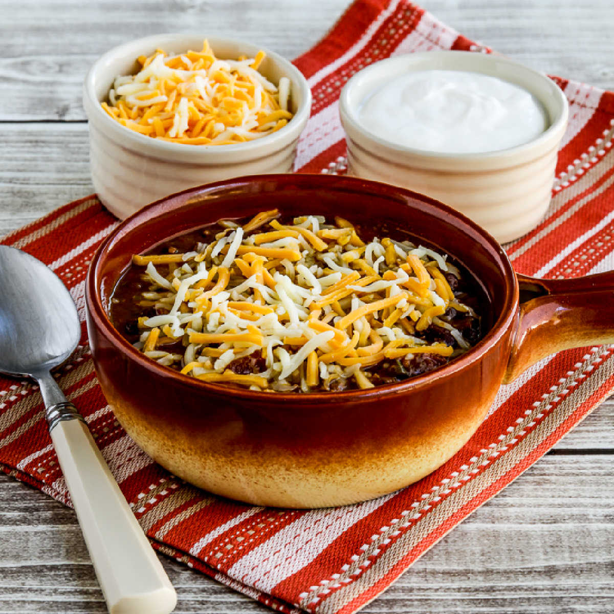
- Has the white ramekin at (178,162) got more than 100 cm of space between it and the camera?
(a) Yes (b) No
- (b) No
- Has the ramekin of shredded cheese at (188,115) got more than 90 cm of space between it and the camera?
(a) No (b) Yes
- (a) No
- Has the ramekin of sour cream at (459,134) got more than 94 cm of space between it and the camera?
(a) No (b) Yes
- (a) No
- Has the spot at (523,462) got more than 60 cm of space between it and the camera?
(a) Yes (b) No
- (b) No
